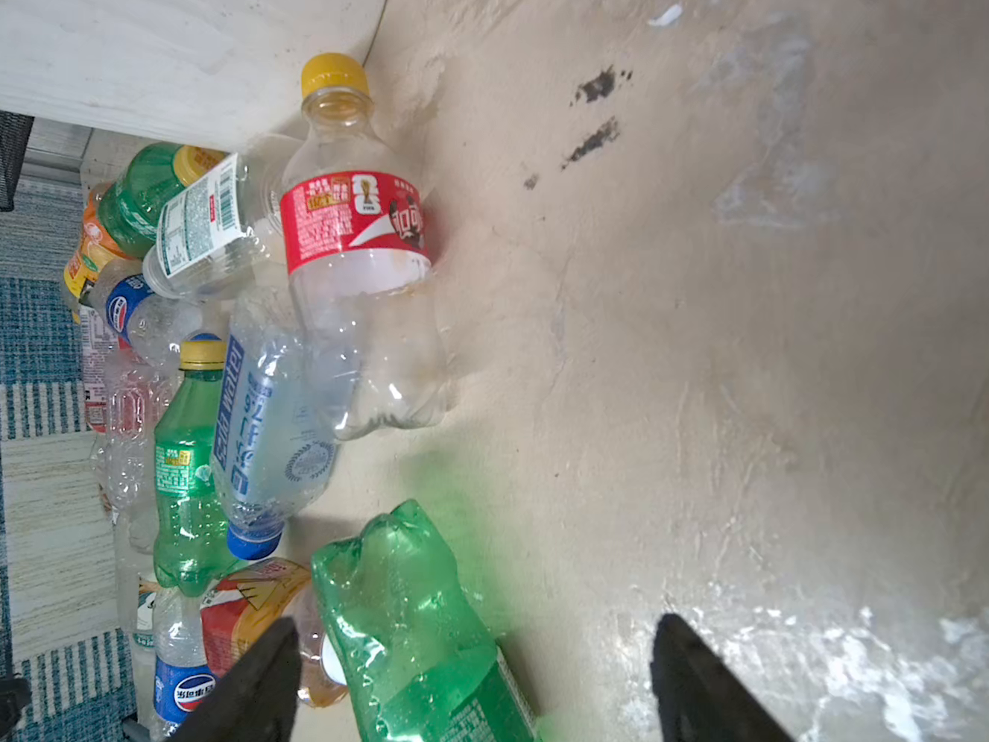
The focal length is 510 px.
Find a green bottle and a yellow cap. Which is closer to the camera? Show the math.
Green bottle: at (441, 709), depth: about 17.7 cm
Yellow cap: at (332, 69), depth: about 22.1 cm
Depths: 17.7 < 22.1
Answer: green bottle
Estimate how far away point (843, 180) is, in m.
0.13
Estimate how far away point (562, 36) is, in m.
0.19
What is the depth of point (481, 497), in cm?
22.3
